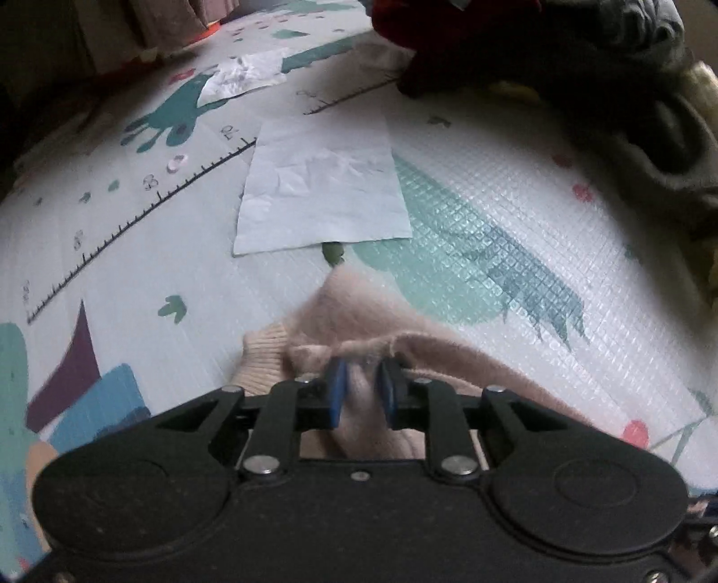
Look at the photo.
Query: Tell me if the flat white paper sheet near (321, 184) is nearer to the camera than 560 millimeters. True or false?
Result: true
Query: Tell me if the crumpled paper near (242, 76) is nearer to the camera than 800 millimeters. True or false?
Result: true
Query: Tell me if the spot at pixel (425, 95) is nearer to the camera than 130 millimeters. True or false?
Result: false
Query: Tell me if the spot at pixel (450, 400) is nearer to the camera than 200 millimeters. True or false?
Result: true
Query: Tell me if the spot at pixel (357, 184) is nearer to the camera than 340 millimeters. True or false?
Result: true
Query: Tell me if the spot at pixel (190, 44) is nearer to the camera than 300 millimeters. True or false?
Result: false
